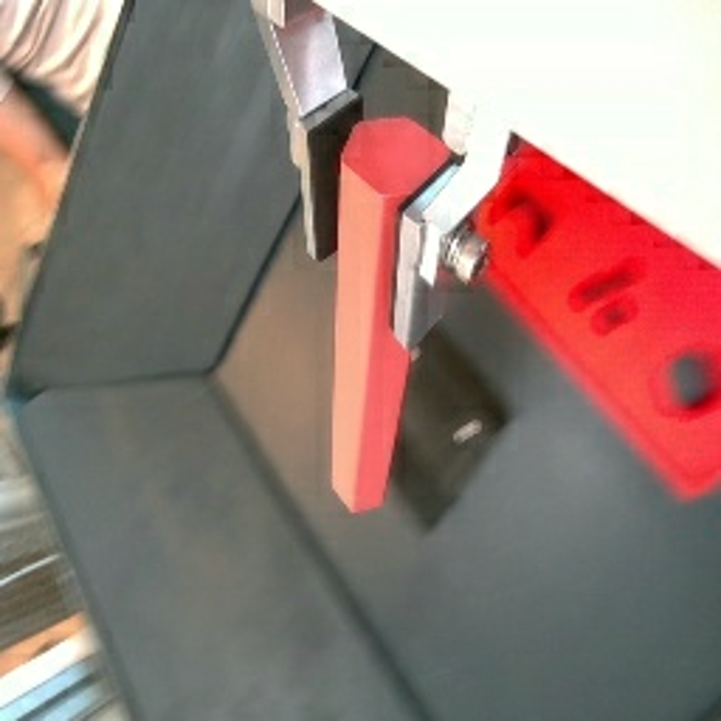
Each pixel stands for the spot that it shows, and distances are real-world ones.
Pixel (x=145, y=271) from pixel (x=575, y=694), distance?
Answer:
52.9 cm.
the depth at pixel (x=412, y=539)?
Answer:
43.2 cm.
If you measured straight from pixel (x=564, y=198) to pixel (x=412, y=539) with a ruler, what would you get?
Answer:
26.6 cm.
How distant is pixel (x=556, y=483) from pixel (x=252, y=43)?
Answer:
41.9 cm.
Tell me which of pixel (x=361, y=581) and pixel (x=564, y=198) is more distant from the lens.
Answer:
Pixel (x=361, y=581).
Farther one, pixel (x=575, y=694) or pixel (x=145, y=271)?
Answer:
Pixel (x=145, y=271).
